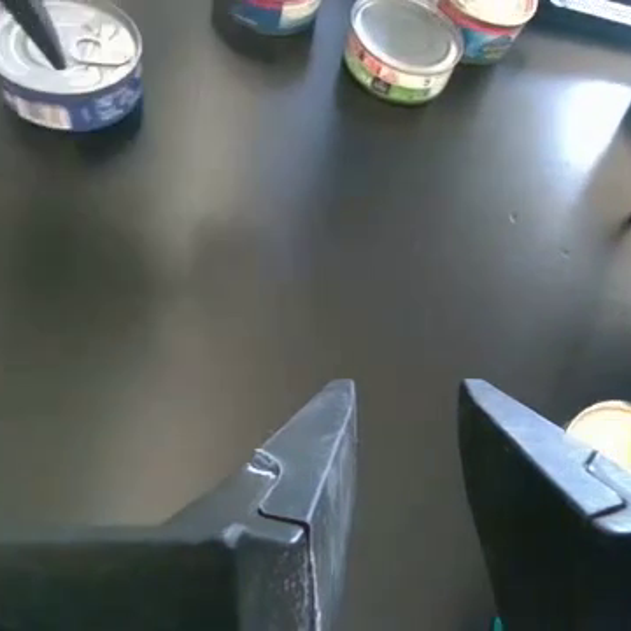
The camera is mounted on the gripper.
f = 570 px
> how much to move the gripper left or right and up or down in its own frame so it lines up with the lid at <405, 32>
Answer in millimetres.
right 18, up 106
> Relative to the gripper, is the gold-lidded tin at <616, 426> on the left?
no
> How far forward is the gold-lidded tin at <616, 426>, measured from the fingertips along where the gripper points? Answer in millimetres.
168
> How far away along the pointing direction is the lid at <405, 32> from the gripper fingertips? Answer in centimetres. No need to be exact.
38
